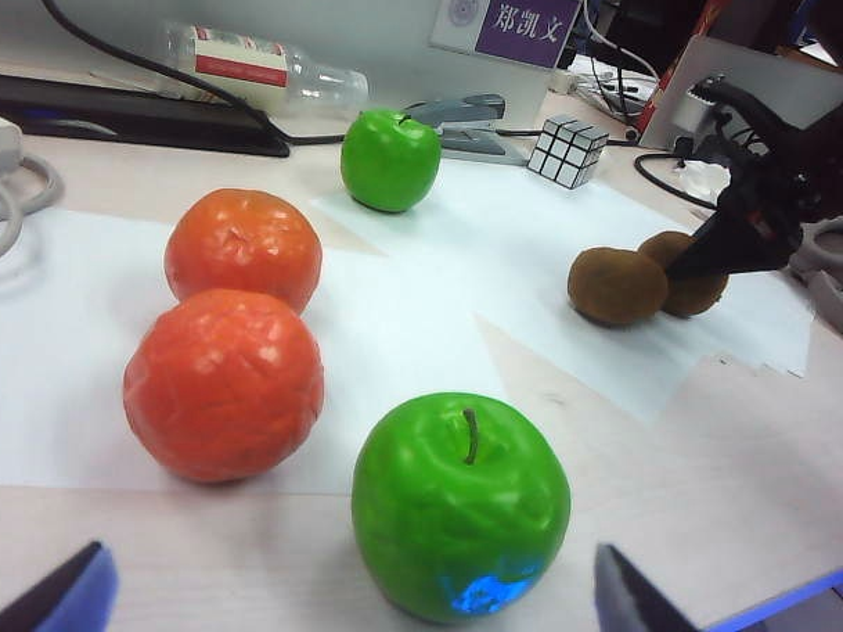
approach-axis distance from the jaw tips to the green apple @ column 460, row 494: 9cm
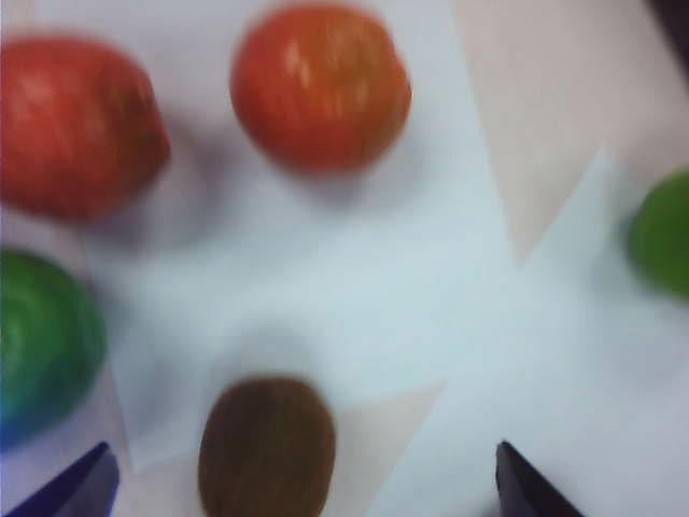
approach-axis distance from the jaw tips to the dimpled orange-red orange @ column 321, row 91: 13cm
